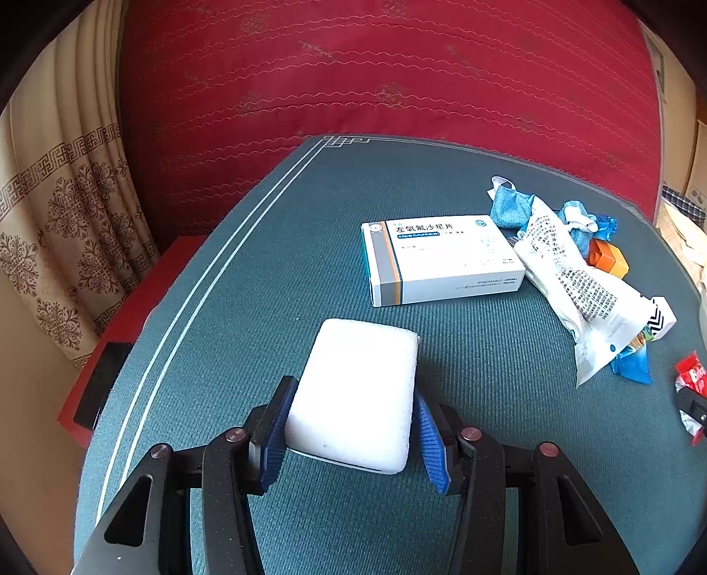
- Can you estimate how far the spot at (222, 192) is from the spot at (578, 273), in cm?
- Roughly 71.8 cm in a straight line.
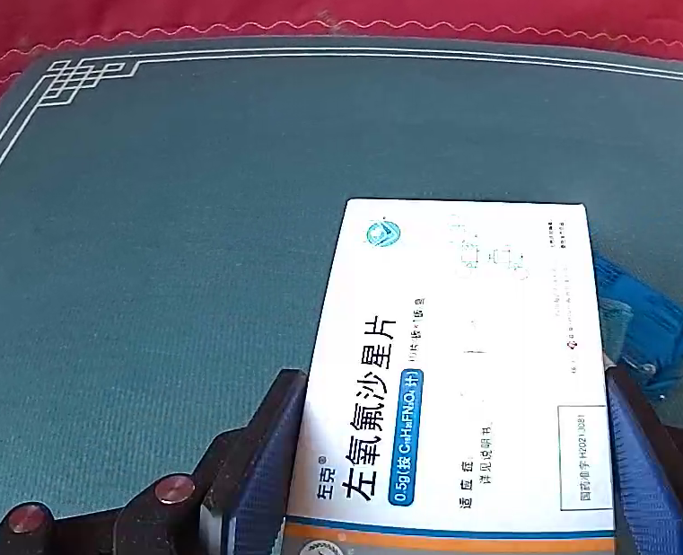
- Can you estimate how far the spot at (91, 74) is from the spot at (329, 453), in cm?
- Roughly 38.0 cm in a straight line.
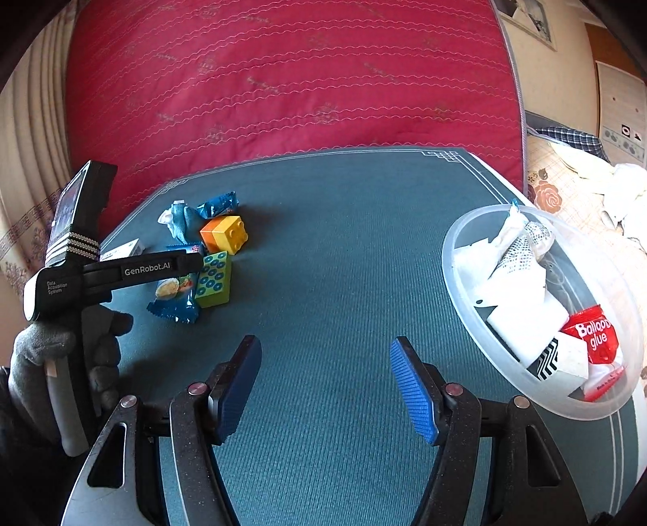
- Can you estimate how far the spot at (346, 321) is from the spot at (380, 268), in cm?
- Roughly 6.1 cm in a straight line.
